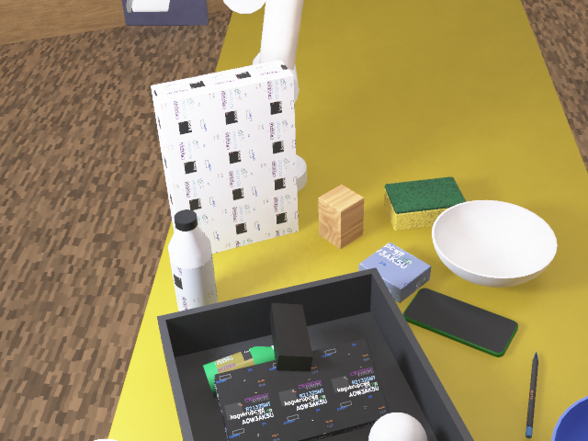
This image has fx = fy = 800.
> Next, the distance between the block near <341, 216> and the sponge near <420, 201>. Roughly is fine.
It comes to 0.14m.
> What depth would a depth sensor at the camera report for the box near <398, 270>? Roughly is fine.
About 1.15m from the camera.
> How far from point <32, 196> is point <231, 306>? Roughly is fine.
Straight line: 1.87m.
